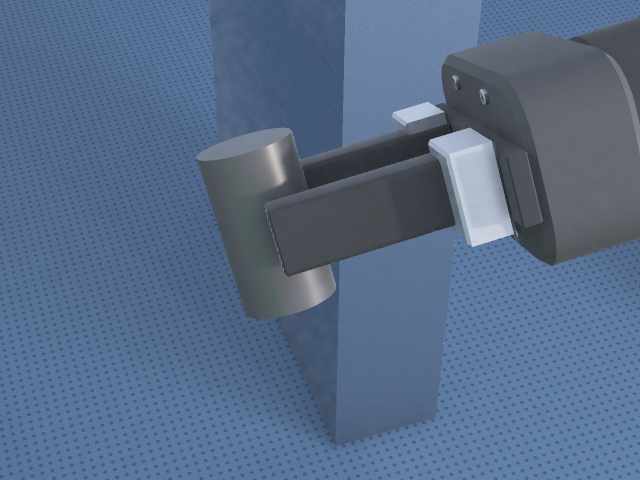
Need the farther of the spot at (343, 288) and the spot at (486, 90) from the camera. The spot at (343, 288).
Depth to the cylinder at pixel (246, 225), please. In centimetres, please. 35.9 cm.
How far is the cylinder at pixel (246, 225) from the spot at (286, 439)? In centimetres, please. 158.0 cm.
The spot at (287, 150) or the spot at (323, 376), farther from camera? The spot at (323, 376).
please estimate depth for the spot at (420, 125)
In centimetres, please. 38.9 cm.
